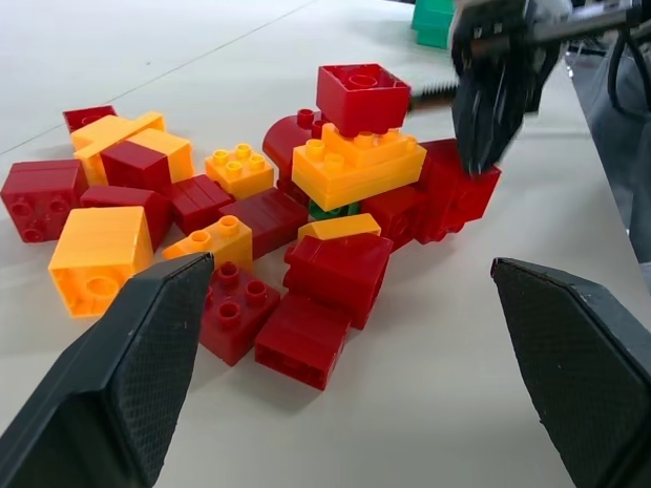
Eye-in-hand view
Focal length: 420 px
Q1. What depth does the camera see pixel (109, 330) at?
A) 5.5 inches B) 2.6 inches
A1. B)

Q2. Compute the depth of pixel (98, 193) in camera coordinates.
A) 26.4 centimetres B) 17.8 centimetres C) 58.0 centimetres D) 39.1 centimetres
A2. B)

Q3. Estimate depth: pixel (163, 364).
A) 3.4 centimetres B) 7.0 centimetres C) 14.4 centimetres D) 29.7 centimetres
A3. B)

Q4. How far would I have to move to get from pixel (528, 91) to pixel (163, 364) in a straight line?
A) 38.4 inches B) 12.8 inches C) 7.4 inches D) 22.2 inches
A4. C)

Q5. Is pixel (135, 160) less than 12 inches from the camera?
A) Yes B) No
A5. A)

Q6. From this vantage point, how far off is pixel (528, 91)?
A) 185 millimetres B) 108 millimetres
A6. A)

